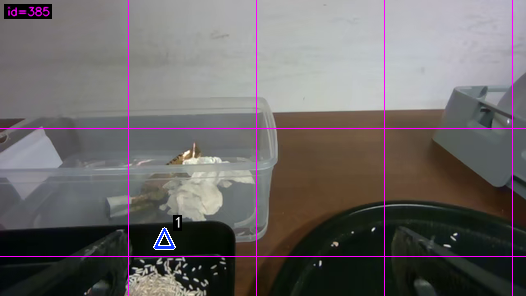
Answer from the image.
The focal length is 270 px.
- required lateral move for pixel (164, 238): left
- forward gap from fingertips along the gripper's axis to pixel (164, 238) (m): 0.137
